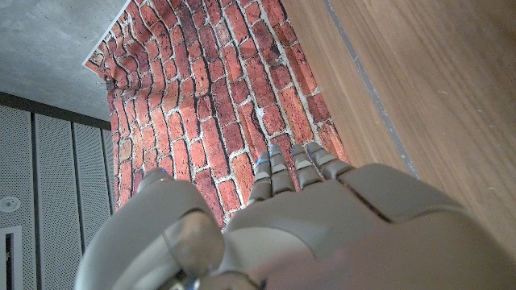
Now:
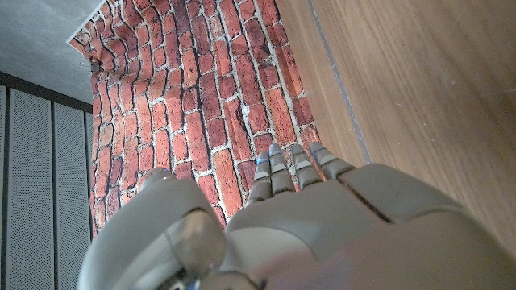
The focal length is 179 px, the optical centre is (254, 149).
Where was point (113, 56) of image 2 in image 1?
[126, 73]
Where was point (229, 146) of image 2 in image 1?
[246, 150]
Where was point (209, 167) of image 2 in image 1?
[228, 173]
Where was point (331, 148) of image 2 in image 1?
[354, 143]
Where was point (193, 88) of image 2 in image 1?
[206, 96]
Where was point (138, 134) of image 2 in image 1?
[156, 146]
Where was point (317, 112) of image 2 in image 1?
[334, 107]
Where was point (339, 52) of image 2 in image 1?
[363, 44]
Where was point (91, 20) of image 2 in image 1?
[103, 41]
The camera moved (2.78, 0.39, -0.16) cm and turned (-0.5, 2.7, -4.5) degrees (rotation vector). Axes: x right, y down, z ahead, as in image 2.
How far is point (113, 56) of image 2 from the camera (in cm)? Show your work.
In image 1: (126, 73)
Lens distortion: small, but non-square pixels can throw off triangulation
Depth ≈ 85.4 cm
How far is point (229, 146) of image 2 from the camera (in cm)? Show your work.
In image 1: (246, 150)
Lens distortion: small
With the camera's turn undone = (246, 150) rotated by (0.5, -2.7, 4.5) degrees = (238, 147)
Parallax in x = 238 - 229 = 9 px, too small to triangulate
Depth ≈ 55.6 cm
